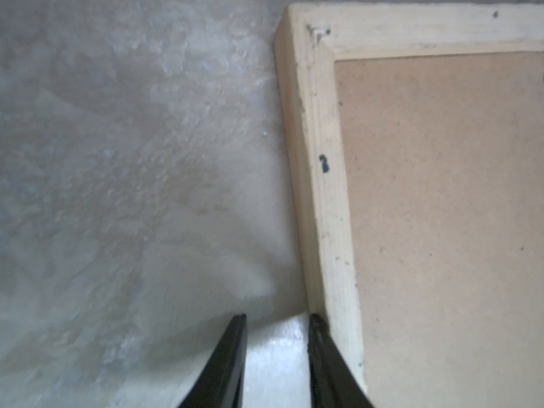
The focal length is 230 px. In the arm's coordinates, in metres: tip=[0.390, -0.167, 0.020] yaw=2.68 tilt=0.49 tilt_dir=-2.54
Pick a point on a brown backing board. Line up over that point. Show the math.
Brown backing board: at (480, 155)
Spot straight below the gripper: (271, 321)
Error right in the picture ≈ 0.102 m
Error up in the picture ≈ 0.069 m
Picture right, in the arm's axes = (cos(yaw), sin(yaw)) = (cos(2.68), sin(2.68)) = (-0.895, 0.445)
Picture up, in the arm's axes = (-sin(yaw), cos(yaw)) = (-0.445, -0.895)
Move = error right × picture right + error up × picture up = 0.102 × (-0.895, 0.445) + 0.069 × (-0.445, -0.895) = (-0.122, -0.016) m
New position = tip + move = (0.390, -0.167) + (-0.122, -0.016) = (0.268, -0.183) m
Distance to move = √((-0.122)² + (-0.016)²) = 0.123 m
Already lined up (within 0.02 m)? 0.123 ≥ 0.02, so no
